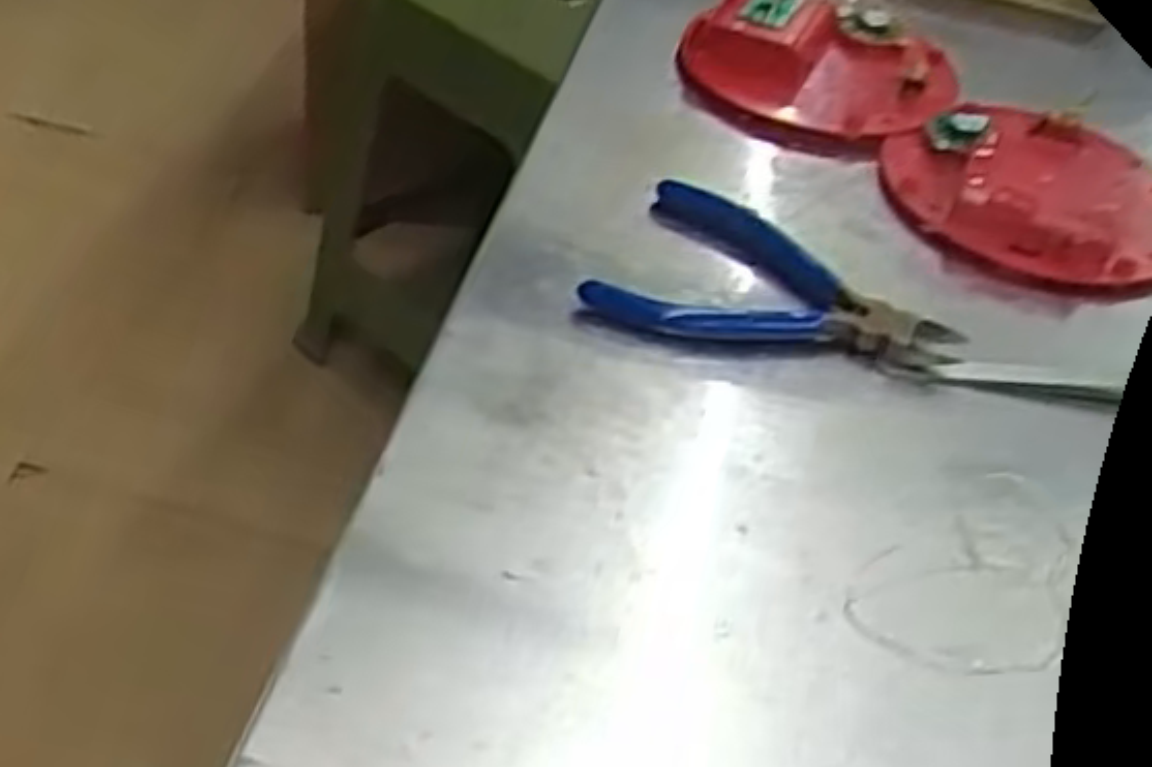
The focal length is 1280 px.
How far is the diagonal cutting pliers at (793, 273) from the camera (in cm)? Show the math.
Edge pixels: (578, 288), (960, 341)
Real size across the line of sight ≈ 13.8 cm
Size in pixels = √((960 - 578)² + (341 - 288)²) = 386 px
Depth = focal length × real size / size in pixels = 1280 × 13.8 / 386 = 45.8 cm
